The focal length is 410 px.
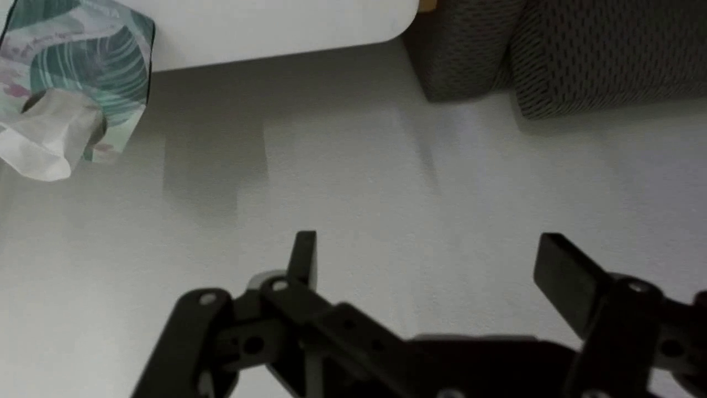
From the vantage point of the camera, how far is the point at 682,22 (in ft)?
2.009

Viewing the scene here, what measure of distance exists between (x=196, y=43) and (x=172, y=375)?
0.503 m

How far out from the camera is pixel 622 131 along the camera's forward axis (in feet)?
2.477

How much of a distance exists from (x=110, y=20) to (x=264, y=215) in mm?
343

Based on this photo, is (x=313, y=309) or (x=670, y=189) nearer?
(x=313, y=309)

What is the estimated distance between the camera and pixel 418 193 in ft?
2.270

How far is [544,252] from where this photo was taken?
0.509ft

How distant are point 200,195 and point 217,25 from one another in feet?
0.987

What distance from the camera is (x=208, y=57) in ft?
1.719

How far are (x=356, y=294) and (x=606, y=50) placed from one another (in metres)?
0.526

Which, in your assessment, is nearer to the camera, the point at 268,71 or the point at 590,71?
the point at 590,71

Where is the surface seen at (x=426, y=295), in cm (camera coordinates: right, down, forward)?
(10.7, 14.3, 61.1)

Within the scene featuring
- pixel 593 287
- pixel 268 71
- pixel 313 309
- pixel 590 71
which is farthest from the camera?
pixel 268 71

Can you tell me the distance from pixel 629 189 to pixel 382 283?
46.3 cm

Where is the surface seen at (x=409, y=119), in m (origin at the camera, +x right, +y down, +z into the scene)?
(0.101, -0.154, 0.763)

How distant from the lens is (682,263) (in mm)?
637

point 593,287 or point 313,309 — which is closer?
point 313,309

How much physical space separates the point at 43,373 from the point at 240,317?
630 millimetres

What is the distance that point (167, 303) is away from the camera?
0.599m

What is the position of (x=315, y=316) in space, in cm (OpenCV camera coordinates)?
(-0.9, 2.7, 9.4)

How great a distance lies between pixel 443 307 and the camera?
1.981ft

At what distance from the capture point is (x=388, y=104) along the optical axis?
2.555 feet

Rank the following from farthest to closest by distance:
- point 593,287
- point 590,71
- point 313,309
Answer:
point 590,71
point 593,287
point 313,309
